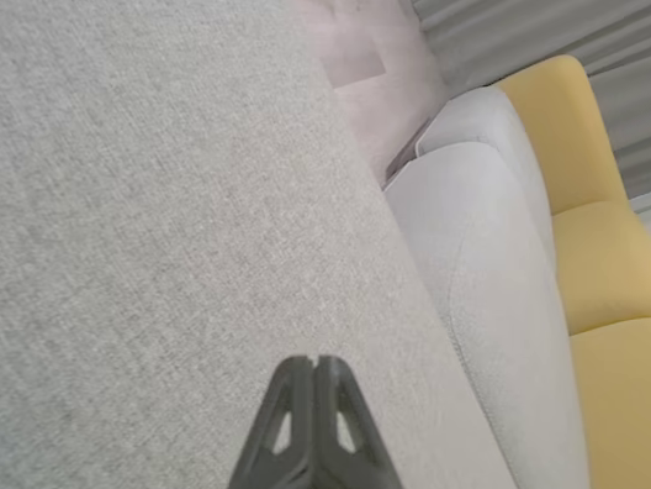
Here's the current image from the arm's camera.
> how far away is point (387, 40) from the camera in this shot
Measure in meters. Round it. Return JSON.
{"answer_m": 2.58}
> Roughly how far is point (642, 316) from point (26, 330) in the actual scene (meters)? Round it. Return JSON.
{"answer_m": 1.82}
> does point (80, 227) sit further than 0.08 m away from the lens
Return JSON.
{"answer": true}
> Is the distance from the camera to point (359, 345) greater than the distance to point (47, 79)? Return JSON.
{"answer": true}
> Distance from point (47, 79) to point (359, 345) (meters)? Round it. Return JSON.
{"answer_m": 0.16}
